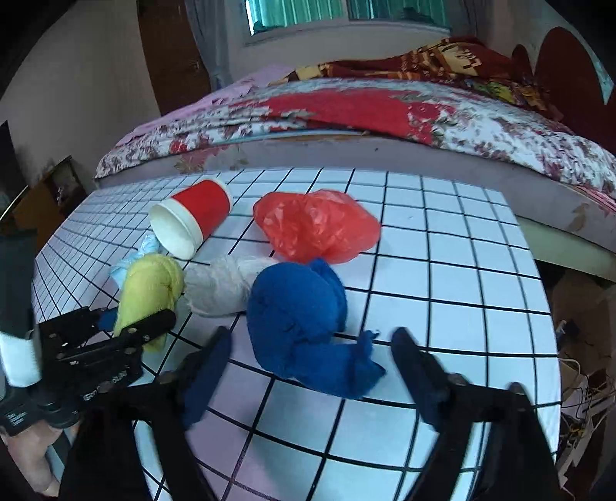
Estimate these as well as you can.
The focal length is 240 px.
**Question:** Determine whether the table near (462,270) is positioned at a distance of less than 9.8 in from the camera.
**Answer:** yes

**Question:** Find a blue cloth and give the pixel.
**Answer:** (300,328)

